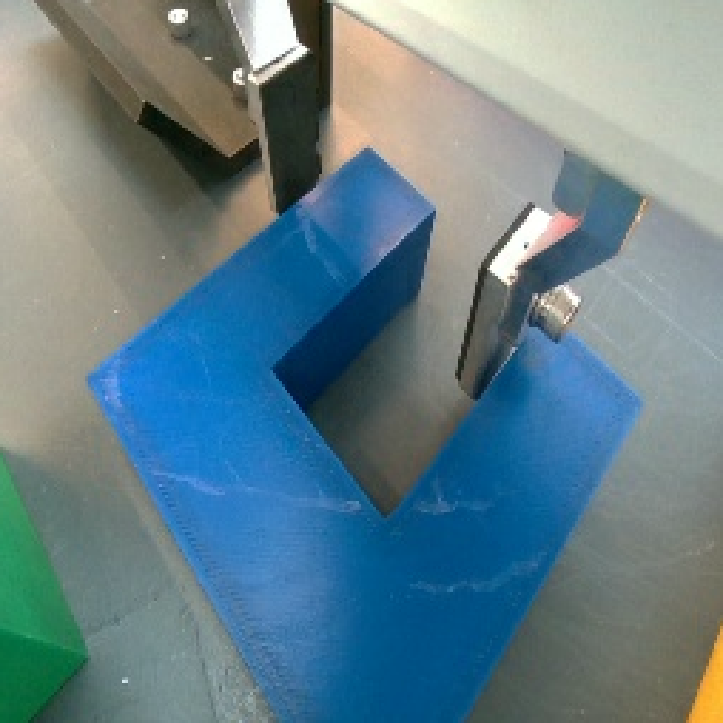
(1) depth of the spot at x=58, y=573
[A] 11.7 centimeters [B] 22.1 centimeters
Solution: [A]
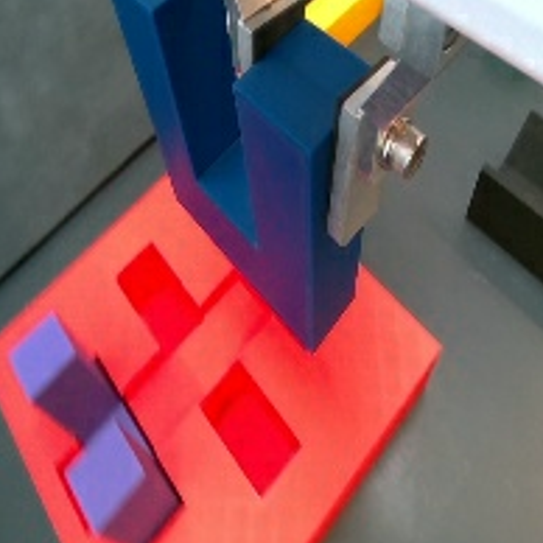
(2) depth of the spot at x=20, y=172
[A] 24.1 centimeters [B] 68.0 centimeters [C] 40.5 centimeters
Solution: [C]
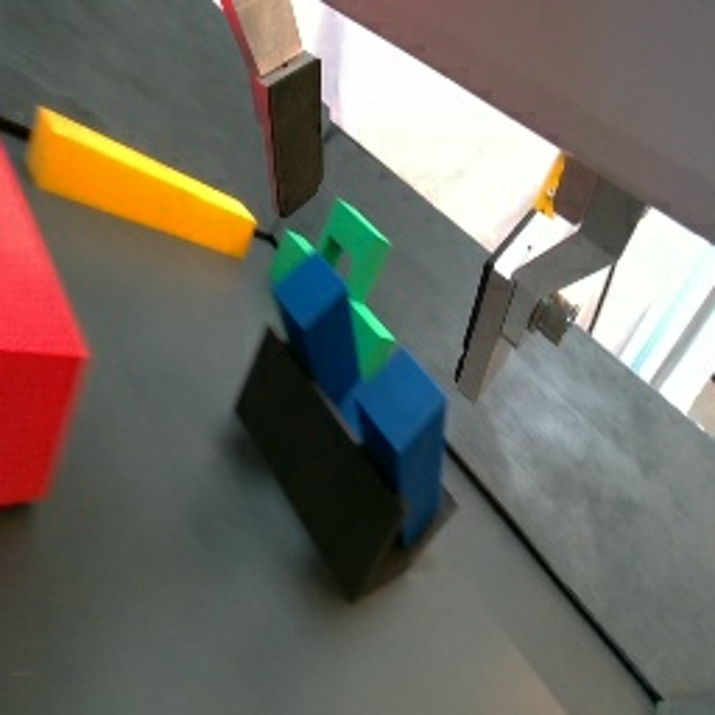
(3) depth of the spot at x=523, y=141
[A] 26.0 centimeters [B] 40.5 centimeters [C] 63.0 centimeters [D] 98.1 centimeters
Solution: [C]
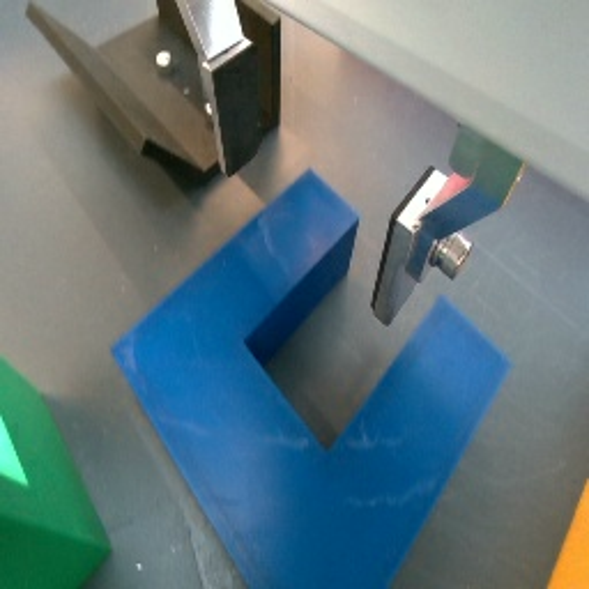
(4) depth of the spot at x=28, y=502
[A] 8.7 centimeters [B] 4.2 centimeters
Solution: [A]
